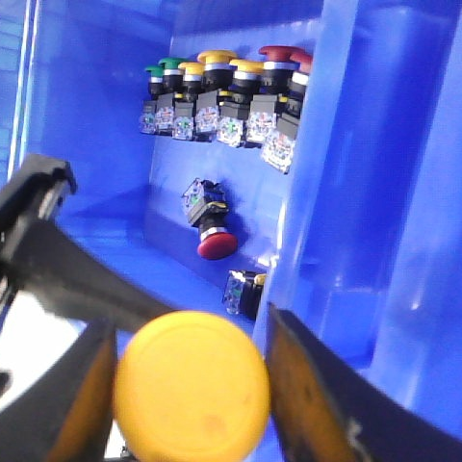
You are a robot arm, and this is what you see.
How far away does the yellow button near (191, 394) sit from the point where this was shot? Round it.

Close to 10 cm.

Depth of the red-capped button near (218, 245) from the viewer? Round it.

The camera is 45 cm from the red-capped button near (218, 245).

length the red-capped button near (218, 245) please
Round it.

It comes to about 4 cm.

